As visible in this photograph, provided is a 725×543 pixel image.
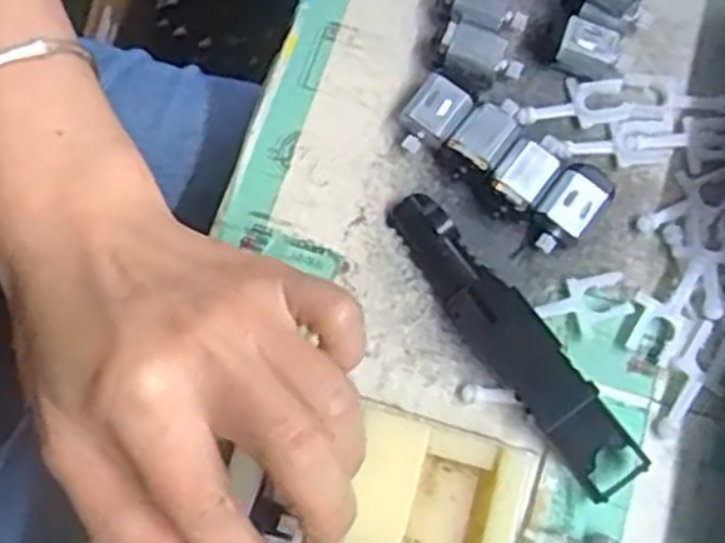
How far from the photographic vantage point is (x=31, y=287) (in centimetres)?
24.2

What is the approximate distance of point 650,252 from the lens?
299mm

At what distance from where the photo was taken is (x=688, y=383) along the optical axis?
0.914 ft

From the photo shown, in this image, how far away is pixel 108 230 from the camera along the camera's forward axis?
0.812ft

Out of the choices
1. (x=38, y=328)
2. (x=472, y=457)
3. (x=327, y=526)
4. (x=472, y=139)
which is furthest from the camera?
(x=472, y=139)

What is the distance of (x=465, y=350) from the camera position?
0.288 m

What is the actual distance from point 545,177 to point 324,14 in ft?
0.354

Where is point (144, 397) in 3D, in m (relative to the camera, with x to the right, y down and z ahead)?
(-0.054, 0.031, 0.210)

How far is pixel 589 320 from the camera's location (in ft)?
0.945

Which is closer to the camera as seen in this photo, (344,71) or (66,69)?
(66,69)

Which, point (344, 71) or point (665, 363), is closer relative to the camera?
point (665, 363)

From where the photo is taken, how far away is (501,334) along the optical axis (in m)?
0.278

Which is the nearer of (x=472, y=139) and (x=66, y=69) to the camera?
(x=66, y=69)

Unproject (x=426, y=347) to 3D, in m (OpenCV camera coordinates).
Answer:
(0.022, 0.026, 0.290)

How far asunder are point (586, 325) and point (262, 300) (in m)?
0.119

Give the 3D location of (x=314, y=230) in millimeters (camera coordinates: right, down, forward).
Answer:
(-17, -14, 301)

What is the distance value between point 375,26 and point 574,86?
79mm

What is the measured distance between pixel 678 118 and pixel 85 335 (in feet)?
0.724

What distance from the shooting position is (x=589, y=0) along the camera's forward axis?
30.5 cm

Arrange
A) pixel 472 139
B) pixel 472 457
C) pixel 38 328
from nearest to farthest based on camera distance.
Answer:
pixel 38 328, pixel 472 457, pixel 472 139

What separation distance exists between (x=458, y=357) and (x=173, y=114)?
0.167 metres

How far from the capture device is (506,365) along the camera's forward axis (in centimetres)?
27.8

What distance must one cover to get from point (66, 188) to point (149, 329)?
0.062 metres
